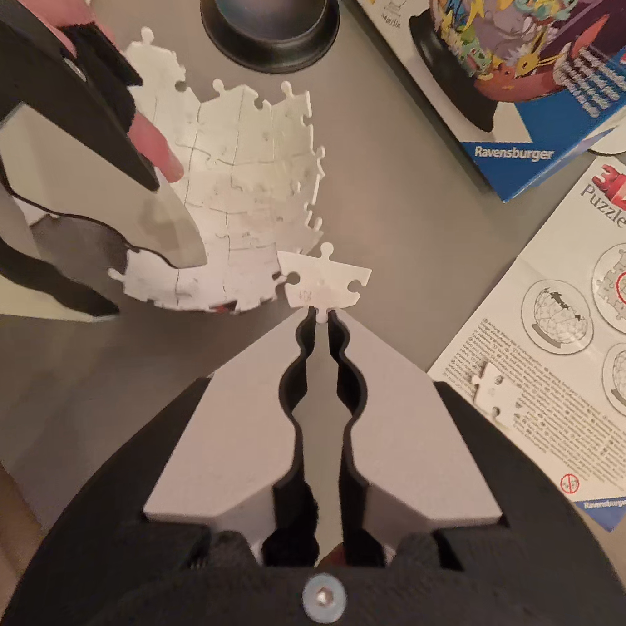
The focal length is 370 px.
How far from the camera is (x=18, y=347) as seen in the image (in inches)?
8.21

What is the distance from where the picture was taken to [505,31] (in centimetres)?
19.9

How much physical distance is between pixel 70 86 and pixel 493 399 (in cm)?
23.8

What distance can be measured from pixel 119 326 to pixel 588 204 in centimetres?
31.3

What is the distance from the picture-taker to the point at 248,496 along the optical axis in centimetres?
6.4

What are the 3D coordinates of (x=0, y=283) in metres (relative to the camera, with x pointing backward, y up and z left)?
(-0.139, 0.009, 0.114)

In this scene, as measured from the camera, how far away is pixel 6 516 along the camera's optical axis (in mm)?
197

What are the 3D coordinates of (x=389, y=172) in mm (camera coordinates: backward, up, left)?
(-249, 89, -51)

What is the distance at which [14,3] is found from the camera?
0.09 metres

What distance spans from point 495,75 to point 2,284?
254mm

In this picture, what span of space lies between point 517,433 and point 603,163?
0.649ft

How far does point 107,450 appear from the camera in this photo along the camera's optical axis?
0.20 m

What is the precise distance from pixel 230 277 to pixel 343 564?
0.17 metres

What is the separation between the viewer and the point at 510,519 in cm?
5.9

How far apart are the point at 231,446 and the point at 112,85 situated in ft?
0.41

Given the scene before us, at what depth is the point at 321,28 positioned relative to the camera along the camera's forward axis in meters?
0.26

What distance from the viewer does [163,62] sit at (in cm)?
21.0

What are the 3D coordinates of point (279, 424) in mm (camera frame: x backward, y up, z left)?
(-80, -26, 8)
